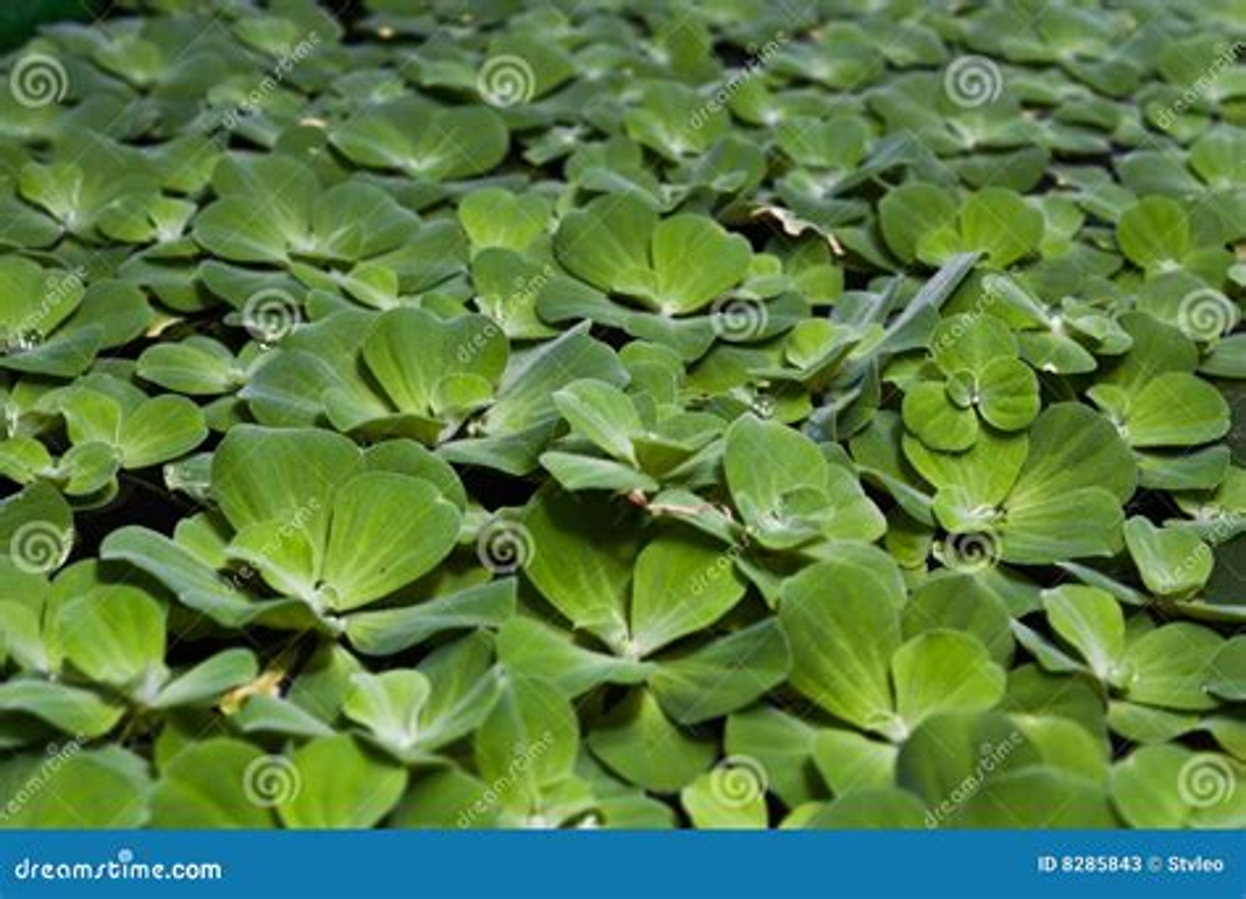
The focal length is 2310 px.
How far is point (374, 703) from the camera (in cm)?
59.7
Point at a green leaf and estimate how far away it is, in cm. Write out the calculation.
Pixel: (842, 642)
Edges: (816, 566), (871, 729)
Span in the image = √((871 − 816)² + (729 − 566)²) = 172 px
True span ≈ 4.6 cm
Distance from the camera = focal length × true span / span in the image = 2310 × 4.6 / 172 = 61.8 cm
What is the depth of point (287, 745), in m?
0.584
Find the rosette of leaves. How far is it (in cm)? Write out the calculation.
Pixel: (303, 529)
Edges: (106, 555), (461, 498)
Span in the image = √((461 − 106)² + (555 − 498)²) = 360 px
True span ≈ 10.1 cm
Distance from the camera = focal length × true span / span in the image = 2310 × 10.1 / 360 = 64.8 cm
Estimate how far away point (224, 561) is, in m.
0.653
